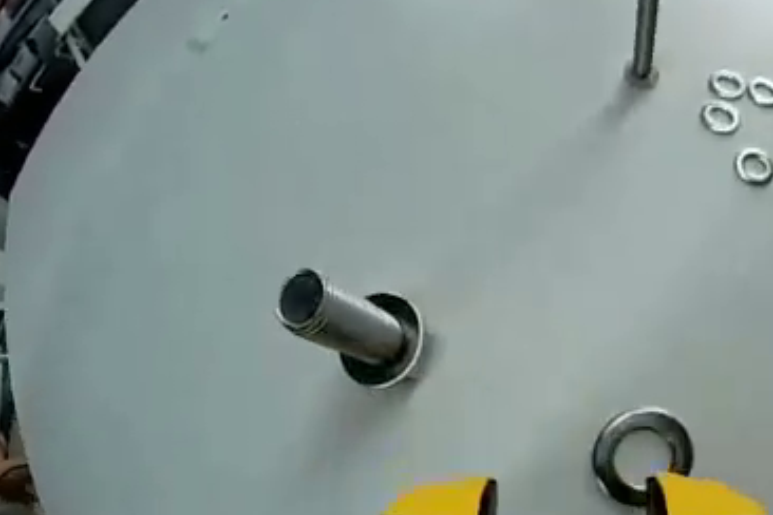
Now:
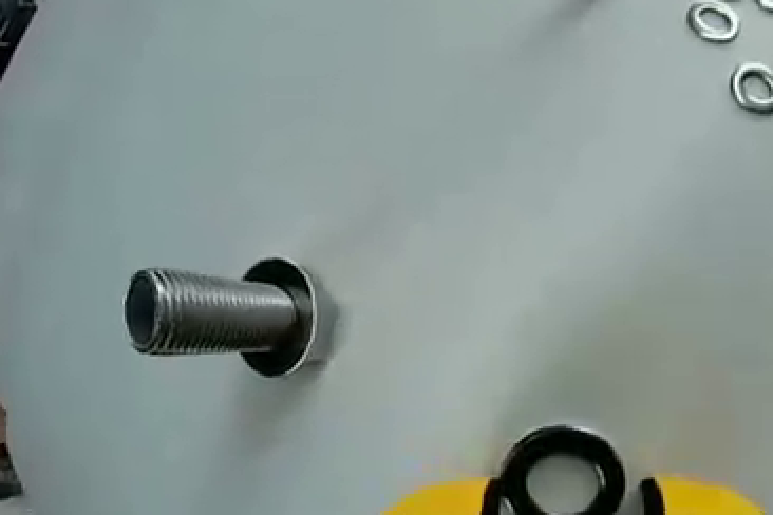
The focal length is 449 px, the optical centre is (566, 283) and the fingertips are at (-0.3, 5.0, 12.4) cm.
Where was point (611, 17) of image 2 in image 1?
[640, 119]
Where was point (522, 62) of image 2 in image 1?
[577, 153]
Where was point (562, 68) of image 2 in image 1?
[608, 158]
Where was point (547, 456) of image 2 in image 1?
[631, 435]
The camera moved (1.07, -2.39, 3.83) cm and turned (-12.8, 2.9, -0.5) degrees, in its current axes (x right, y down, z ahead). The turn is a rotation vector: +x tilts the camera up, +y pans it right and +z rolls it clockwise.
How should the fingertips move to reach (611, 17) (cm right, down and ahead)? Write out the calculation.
In image 1: (640, 119)
Lens distortion: too large to triangulate
Estimated depth ≈ 13.3 cm
Right of the camera ≈ 1.5 cm
Down from the camera ≈ -9.0 cm
From the fingertips = (right, down, depth) - fingertips = (1.5, -9.0, 13.3) - (-0.3, 5.0, 12.4) = (1.8, -14.0, 0.9) cm
Is that point where the fingertips would close? no
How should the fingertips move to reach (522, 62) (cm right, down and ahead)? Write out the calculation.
In image 1: (577, 153)
Lens distortion: too large to triangulate
Estimated depth ≈ 13.1 cm
Right of the camera ≈ -1.4 cm
Down from the camera ≈ -7.1 cm
From the fingertips = (right, down, depth) - fingertips = (-1.4, -7.1, 13.1) - (-0.3, 5.0, 12.4) = (-1.1, -12.1, 0.7) cm
Is that point where the fingertips would close? no
